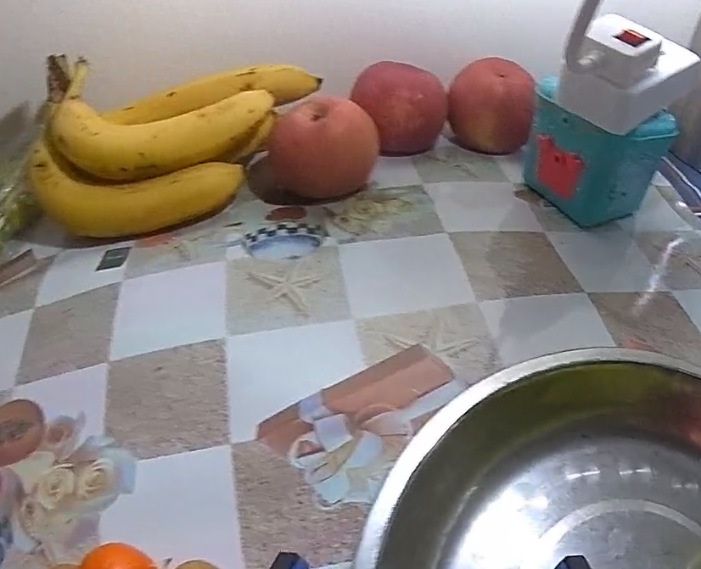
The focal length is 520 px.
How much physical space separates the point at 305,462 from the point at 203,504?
0.048 m

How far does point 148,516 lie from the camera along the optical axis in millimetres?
197

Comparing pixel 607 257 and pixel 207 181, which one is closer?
pixel 607 257

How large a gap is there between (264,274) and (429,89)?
0.190 metres

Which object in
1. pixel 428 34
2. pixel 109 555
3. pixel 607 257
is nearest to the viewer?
pixel 109 555

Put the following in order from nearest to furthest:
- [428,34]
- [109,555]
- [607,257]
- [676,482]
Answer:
1. [109,555]
2. [676,482]
3. [607,257]
4. [428,34]

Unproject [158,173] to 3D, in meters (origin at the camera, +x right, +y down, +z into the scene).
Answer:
(-0.127, -0.079, 0.327)

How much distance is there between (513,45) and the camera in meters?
0.426

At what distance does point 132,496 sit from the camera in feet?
0.668

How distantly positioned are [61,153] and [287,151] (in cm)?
16.5

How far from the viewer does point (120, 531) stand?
0.630 ft

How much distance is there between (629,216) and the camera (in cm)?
34.5

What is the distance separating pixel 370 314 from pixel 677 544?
18.8cm

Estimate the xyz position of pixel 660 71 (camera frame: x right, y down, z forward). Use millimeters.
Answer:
(174, -142, 258)

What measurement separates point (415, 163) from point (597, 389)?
0.235 meters

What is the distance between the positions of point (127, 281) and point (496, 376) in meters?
0.224

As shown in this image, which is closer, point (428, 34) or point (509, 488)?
point (509, 488)

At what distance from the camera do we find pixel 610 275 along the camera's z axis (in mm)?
294

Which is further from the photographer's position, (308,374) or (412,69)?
(412,69)

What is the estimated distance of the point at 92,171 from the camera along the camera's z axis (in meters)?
0.325

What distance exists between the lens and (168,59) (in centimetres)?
39.0

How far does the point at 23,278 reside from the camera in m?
0.321

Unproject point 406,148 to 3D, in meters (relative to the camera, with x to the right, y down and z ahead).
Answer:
(0.040, -0.105, 0.390)
